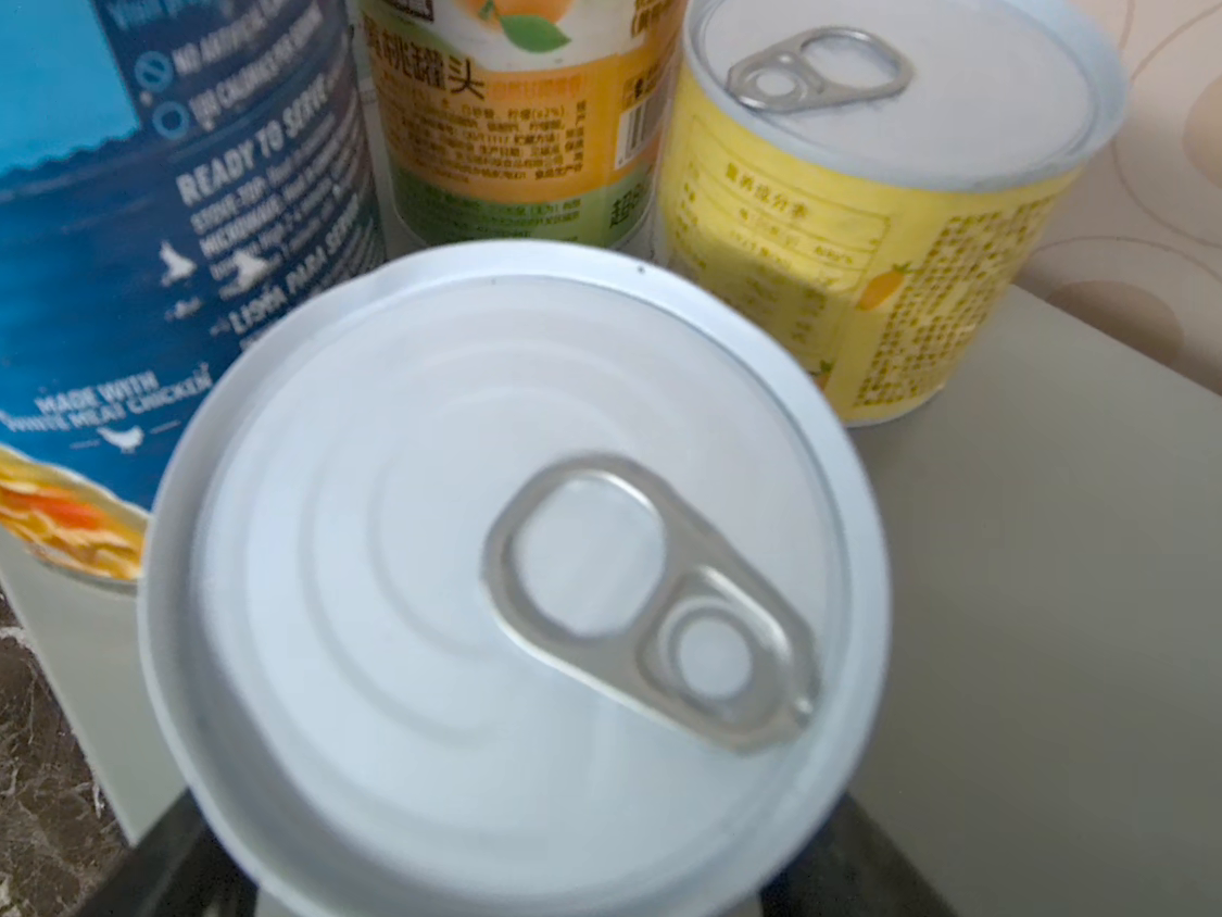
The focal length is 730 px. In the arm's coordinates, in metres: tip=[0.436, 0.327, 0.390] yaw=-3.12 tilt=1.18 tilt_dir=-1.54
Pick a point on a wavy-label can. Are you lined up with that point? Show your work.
Wavy-label can: at (507, 603)
Going straight down, the gripper lands at: (504, 779)
Offset right in the image ≈ 0.001 m
Offset up in the image ≈ 0.005 m
Image right, in the arm's axes = (cos(yaw), sin(yaw)) = (cos(-3.12), sin(-3.12)) = (-1.000, -0.022)
Image up, in the arm's axes = (-sin(yaw), cos(yaw)) = (0.022, -1.000)
Move = offset right × image right + offset up × image up = 0.001 × (-1.000, -0.022) + 0.005 × (0.022, -1.000) = (-0.001, -0.005) m
Target = tip + move = (0.436, 0.327) + (-0.001, -0.005) = (0.435, 0.322) m
Distance to move = √((-0.001)² + (-0.005)²) = 0.005 m
Lined up (within 0.02 m)? 0.005 < 0.02, so yes
